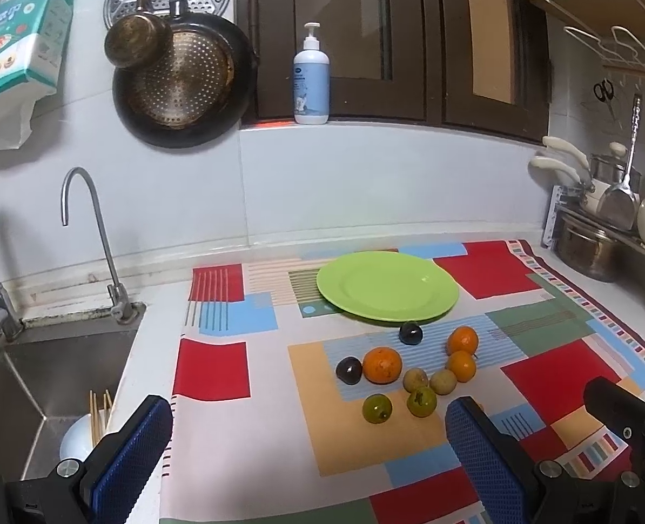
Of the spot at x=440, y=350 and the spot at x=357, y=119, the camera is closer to the spot at x=440, y=350.
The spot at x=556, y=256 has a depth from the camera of 68 centimeters.
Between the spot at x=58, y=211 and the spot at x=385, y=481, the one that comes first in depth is the spot at x=385, y=481.
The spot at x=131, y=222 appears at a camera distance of 51 centimeters.
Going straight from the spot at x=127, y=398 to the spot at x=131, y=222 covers 33 centimeters.
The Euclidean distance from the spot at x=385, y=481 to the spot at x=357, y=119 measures 59 centimeters.
